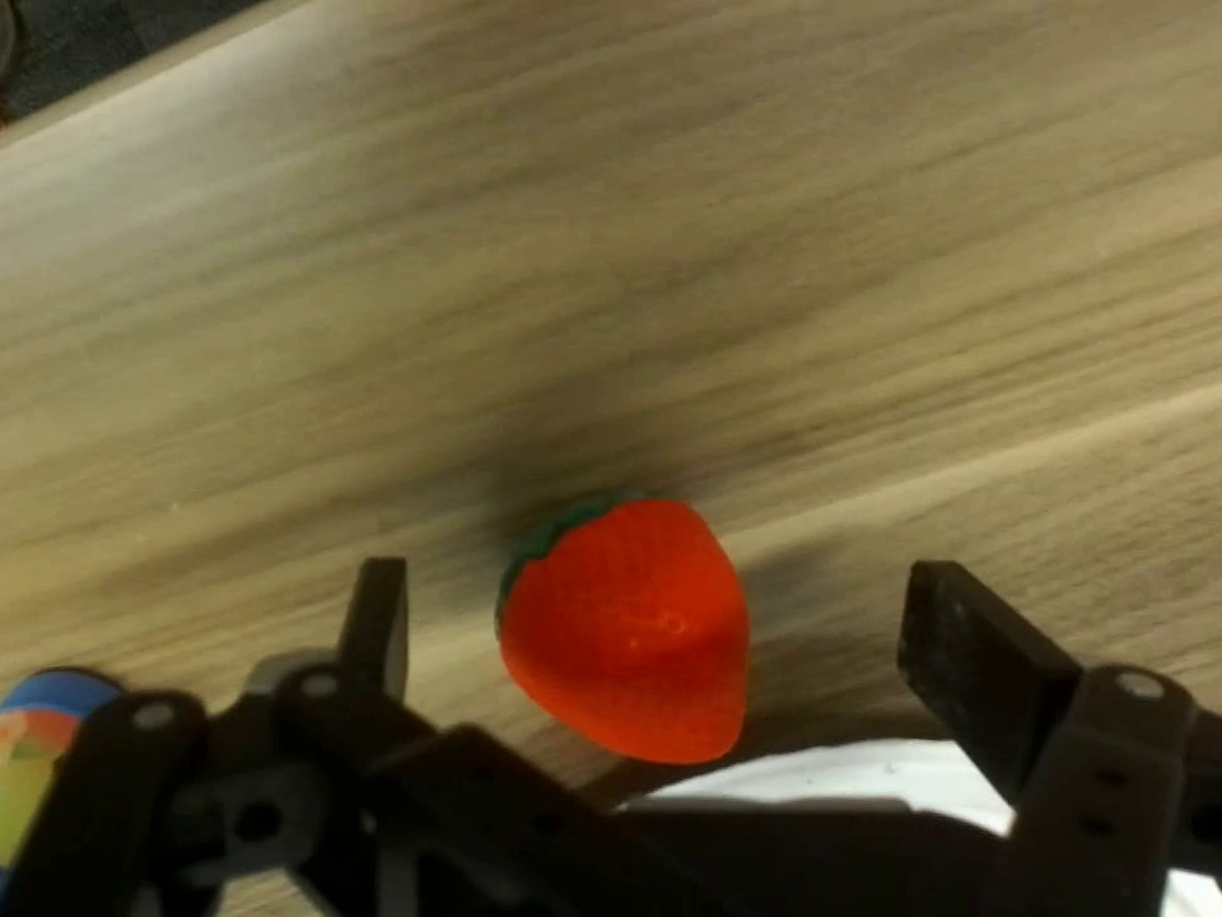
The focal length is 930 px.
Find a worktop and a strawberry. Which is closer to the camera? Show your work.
Worktop: pixel (173, 381), depth: about 17.8 cm
Strawberry: pixel (633, 632), depth: about 15.3 cm
Comparison: 15.3 < 17.8
Answer: strawberry
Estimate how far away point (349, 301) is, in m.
0.171
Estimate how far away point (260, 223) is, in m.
0.165
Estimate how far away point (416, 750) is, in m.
0.095
